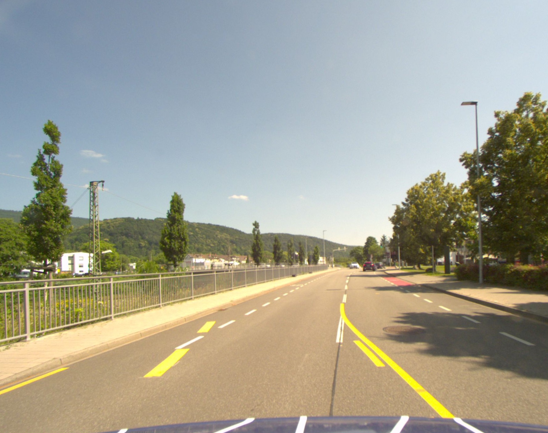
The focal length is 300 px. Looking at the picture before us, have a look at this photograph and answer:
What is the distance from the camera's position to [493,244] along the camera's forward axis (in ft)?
49.5

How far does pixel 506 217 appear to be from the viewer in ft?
50.6

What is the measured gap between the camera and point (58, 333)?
7.42 metres

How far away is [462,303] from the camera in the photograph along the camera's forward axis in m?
10.2

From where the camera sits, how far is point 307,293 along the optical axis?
16458 mm

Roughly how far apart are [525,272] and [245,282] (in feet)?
51.9

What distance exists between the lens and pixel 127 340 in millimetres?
6854

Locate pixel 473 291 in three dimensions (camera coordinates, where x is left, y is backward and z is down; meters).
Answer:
(-9.11, -12.42, 3.36)

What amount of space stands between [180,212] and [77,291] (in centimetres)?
891

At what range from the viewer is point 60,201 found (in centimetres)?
1035

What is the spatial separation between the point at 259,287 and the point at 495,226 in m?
15.0

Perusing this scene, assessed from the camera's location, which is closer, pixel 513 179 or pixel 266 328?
pixel 266 328

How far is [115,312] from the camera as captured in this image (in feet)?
30.6

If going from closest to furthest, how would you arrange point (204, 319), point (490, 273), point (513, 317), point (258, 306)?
point (513, 317) → point (204, 319) → point (258, 306) → point (490, 273)

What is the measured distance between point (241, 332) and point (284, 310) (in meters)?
3.60

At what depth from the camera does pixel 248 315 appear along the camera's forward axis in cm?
1022

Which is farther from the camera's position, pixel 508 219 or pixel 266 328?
pixel 508 219

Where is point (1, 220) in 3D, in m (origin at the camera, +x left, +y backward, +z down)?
(67.28, -83.07, 2.00)

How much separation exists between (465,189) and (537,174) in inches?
703

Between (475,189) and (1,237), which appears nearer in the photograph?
(475,189)

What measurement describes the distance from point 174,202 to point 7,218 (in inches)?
3589

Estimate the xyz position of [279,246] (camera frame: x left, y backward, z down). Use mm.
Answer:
(-883, -36774, 3773)

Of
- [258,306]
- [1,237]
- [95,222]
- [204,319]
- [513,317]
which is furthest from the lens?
[1,237]
